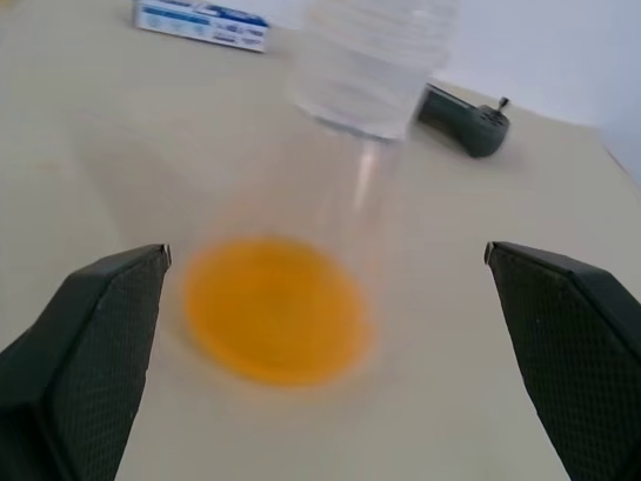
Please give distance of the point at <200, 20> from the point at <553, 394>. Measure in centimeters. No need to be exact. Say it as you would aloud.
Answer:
fifty-six centimetres
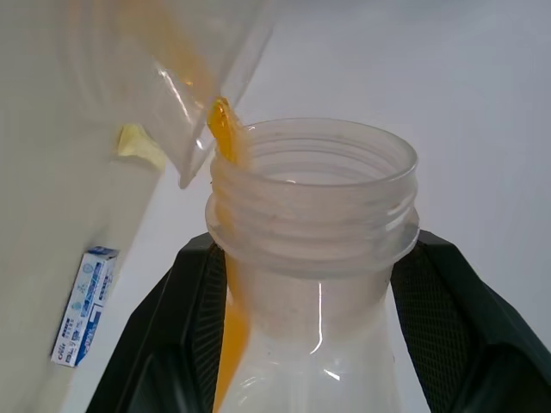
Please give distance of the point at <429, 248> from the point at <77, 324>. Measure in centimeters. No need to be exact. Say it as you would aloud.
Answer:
forty-nine centimetres
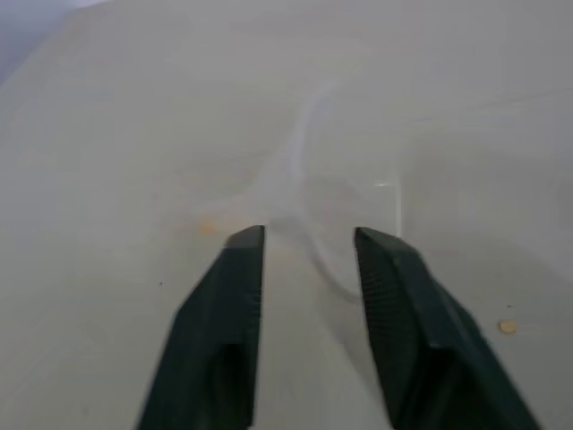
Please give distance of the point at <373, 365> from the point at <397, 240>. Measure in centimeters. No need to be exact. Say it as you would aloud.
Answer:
three centimetres
